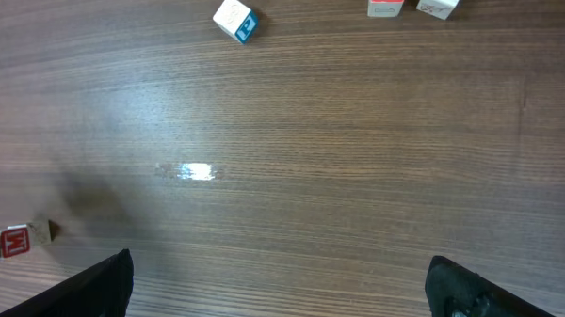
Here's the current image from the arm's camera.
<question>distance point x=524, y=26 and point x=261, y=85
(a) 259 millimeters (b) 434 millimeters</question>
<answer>a</answer>
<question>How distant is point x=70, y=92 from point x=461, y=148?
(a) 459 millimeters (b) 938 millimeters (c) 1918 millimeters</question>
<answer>a</answer>
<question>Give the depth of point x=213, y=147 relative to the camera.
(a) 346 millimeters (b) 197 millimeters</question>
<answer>a</answer>
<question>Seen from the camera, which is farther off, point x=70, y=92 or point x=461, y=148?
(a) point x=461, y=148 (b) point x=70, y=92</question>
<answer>b</answer>
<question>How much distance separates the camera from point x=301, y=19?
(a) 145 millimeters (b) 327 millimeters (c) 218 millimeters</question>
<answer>b</answer>
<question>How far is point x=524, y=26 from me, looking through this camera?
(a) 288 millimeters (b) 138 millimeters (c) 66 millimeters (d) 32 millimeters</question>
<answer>a</answer>
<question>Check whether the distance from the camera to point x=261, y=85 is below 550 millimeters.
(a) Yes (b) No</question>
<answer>a</answer>
